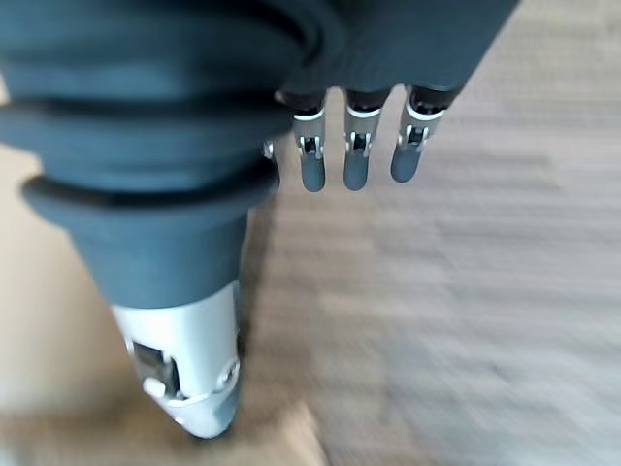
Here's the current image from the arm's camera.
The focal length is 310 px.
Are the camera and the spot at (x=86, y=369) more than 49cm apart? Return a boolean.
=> False
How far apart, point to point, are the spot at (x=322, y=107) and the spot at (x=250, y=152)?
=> 9.0cm.
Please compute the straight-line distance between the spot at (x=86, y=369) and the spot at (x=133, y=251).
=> 23.1cm.
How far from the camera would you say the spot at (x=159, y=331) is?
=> 6.5cm.
